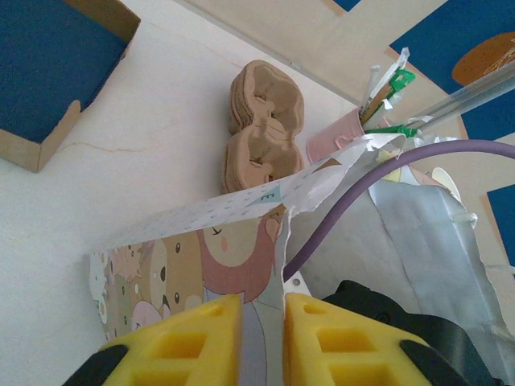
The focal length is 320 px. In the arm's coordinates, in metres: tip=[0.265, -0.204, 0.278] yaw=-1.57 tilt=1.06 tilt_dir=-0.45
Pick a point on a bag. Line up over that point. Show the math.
Bag: at (178, 256)
Going straight down, the gripper lands at: (263, 310)
Gap right in the image ≈ -0.010 m
Gap up in the image ≈ 0.024 m
Image right, in the arm's axes = (cos(yaw), sin(yaw)) = (cos(-1.57), sin(-1.57)) = (0.001, -1.000)
Image up, in the arm's axes = (-sin(yaw), cos(yaw)) = (1.000, 0.001)
Move = gap right · image right + gap up · image up = -0.010 · (0.001, -1.000) + 0.024 · (1.000, 0.001) = (0.024, 0.010) m
Goal = tip + move = (0.265, -0.204) + (0.024, 0.010) = (0.289, -0.194) m
Length of the move = √(0.024² + 0.010²) = 0.026 m
Lined up already (within 0.02 m)? 0.026 ≥ 0.02, so no
